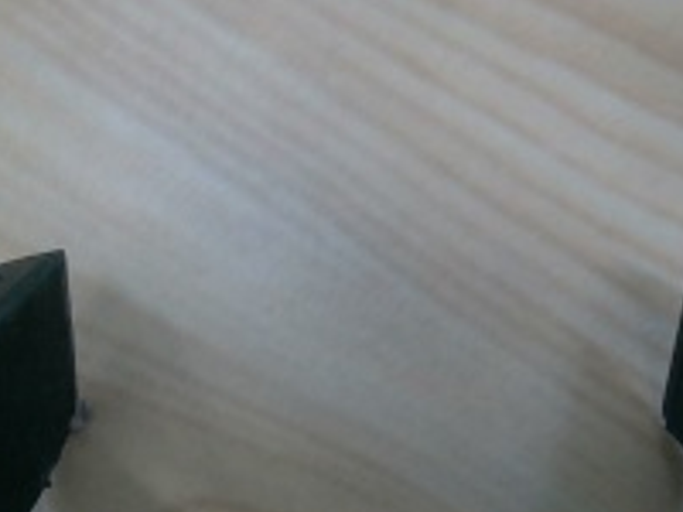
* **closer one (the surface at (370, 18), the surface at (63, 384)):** The surface at (63, 384).
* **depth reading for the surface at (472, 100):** 13.0 cm.
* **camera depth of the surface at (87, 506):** 9.5 cm.
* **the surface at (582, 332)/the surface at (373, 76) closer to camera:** The surface at (582, 332).
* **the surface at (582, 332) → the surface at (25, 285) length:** 7.7 cm.
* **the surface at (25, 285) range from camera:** 7.9 cm.
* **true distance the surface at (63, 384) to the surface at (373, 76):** 7.5 cm.
